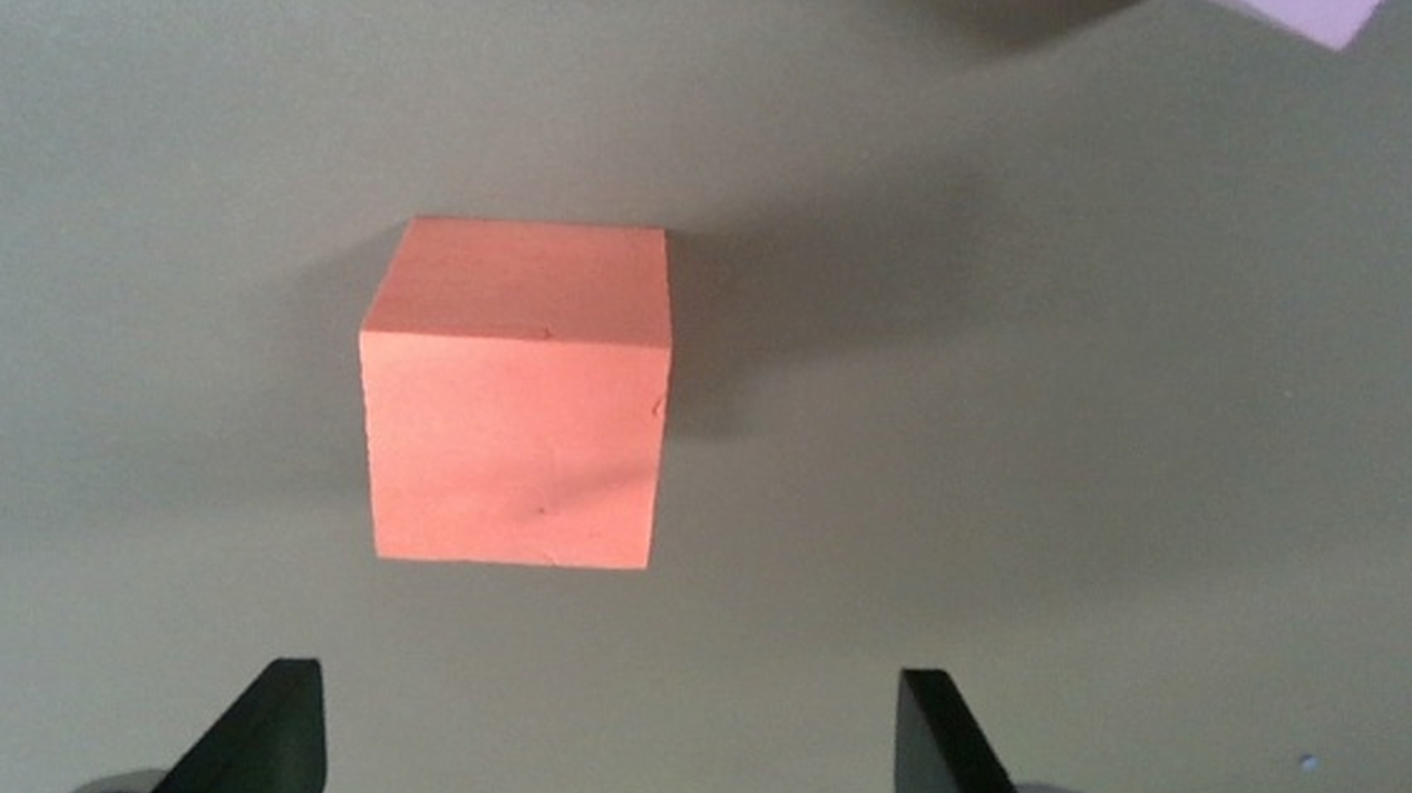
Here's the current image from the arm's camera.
Prompt: The pink block located at [517, 338] — depth? Measure in cm.
Response: 19.4 centimeters

Prompt: The pink block located at [517, 338] less wide than 10 centimeters? Reply YES or NO.
Response: YES

